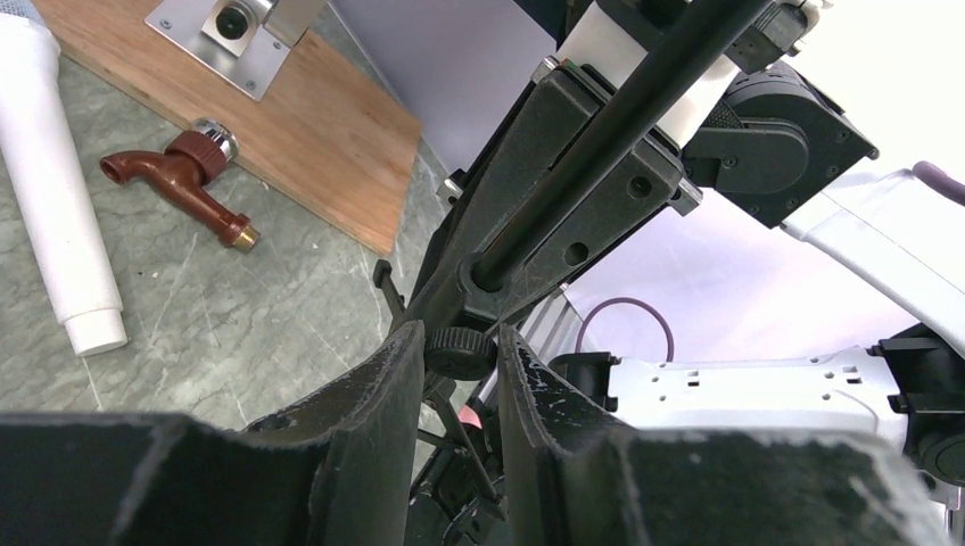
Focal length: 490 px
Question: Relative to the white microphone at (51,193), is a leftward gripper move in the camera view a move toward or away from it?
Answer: toward

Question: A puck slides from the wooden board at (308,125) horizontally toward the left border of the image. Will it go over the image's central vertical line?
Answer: no

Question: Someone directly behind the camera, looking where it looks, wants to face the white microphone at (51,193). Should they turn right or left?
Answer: left

